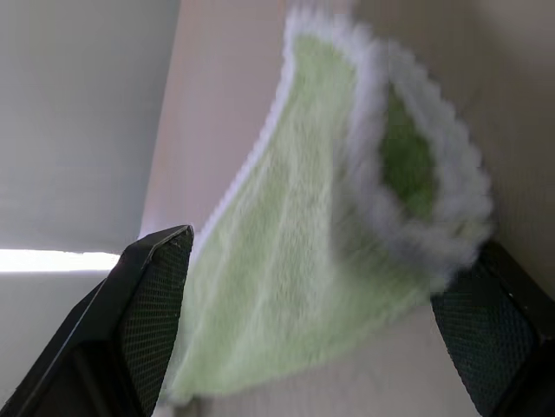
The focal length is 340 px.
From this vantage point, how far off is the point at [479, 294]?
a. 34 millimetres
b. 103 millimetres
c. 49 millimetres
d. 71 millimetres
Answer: d
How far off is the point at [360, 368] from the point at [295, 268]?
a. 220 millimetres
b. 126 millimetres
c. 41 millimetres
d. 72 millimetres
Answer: c
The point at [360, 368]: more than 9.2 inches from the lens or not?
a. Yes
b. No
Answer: b
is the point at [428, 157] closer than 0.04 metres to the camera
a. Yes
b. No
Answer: b
